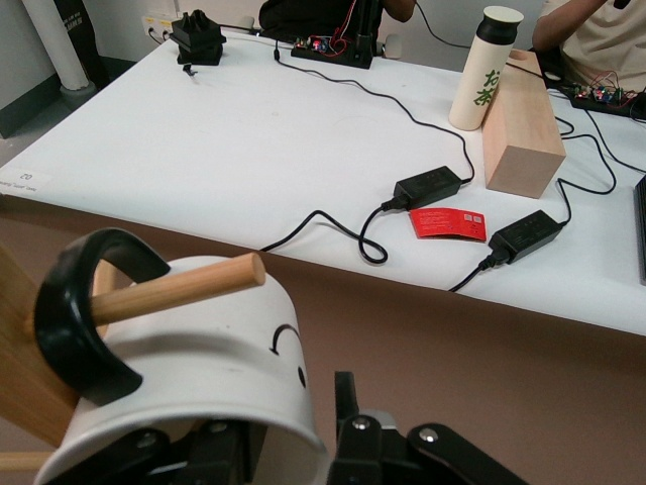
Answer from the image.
1. Where in the image can you see a peg? It may not be in the frame, in which case answer 'missing'.
column 177, row 291
